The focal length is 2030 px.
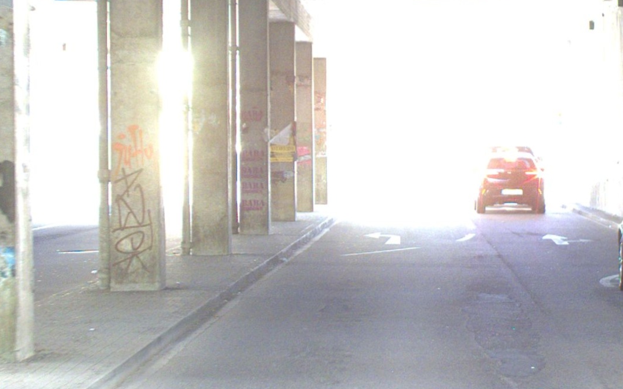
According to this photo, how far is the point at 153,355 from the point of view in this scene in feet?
46.7

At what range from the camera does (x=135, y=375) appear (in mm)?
13184

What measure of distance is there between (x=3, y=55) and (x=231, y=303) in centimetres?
665

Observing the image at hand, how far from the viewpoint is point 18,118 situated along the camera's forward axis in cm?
1329

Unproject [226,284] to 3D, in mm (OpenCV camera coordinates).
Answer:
(-907, 951, 21700)

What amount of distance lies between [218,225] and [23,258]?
14253 millimetres

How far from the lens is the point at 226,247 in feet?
90.2

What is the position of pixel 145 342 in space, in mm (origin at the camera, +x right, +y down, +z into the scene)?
(-1230, 1083, 15032)

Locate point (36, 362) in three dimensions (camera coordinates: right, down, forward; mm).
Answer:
(-1801, 1094, 13356)

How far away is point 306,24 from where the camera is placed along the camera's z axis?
1636 inches

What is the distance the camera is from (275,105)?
3455cm

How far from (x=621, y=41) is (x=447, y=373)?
124ft

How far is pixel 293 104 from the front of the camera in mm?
41590

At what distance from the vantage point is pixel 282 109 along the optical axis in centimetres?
3453

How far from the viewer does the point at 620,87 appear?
50.8m
